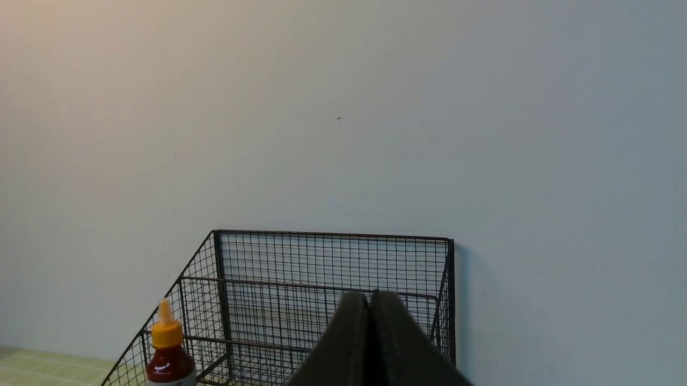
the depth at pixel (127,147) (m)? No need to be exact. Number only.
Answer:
0.72
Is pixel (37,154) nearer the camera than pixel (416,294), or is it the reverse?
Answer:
pixel (416,294)
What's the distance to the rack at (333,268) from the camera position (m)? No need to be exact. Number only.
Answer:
0.67
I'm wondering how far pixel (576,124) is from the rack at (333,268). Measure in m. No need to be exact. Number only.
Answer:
0.35
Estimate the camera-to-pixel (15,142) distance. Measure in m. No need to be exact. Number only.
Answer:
0.78
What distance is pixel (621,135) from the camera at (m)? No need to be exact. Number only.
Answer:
0.52
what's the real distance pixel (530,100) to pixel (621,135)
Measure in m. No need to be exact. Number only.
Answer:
0.10
